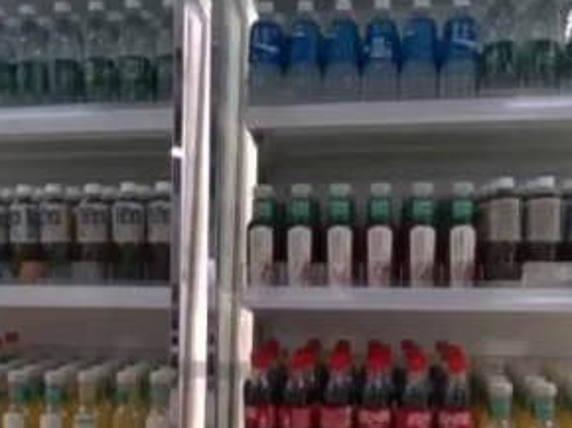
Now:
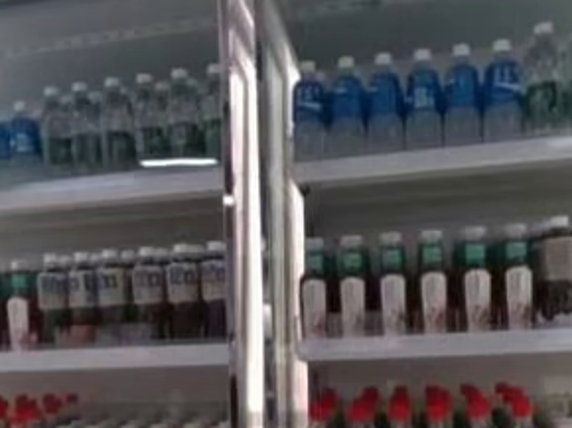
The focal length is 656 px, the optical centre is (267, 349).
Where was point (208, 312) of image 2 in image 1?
[152, 255]
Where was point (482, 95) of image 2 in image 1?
[439, 50]
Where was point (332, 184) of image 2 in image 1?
[285, 131]
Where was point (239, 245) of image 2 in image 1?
[187, 190]
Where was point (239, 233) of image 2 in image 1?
[188, 178]
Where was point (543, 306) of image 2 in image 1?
[484, 266]
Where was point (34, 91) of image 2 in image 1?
out of view
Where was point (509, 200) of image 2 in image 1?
[461, 160]
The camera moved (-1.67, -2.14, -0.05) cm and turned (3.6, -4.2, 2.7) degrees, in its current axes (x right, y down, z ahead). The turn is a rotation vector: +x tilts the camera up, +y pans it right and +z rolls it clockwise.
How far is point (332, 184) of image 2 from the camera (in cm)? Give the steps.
Match in image 1: (285, 131)
Lens distortion: small
Without the rotation = (285, 131) rotated by (-3.6, 4.2, -2.7) degrees = (323, 173)
Parallax in y = 173 − 184 = -11 px
Pixels from centre = 173 − 349 = -176 px
Depth = (focal length × move down − pixels from centre × move ahead) / parallax = (656 × (-2.14) − (-176) × (-0.05)) / (-11) = (-1403.84 − 8.8) / (-11) = -1412.64 / (-11) = 128.4 cm
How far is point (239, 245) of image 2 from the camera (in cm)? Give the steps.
Match in image 1: (187, 190)
Lens distortion: small
Without the rotation = (187, 190) rotated by (-3.6, 4.2, -2.7) degrees = (230, 237)
Parallax in x = 230 − 239 = -9 px, too small to triangulate
Depth ≈ 111.1 cm
